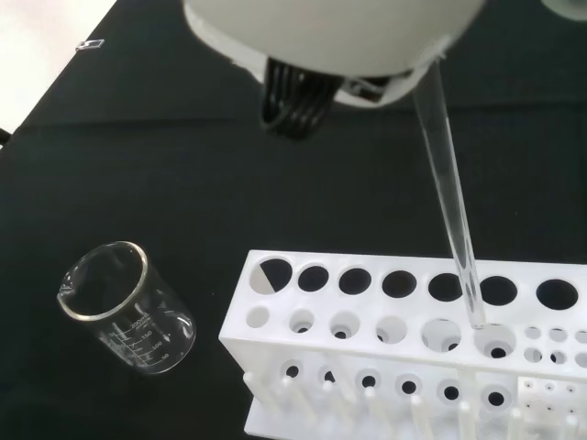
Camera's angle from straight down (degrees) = 43
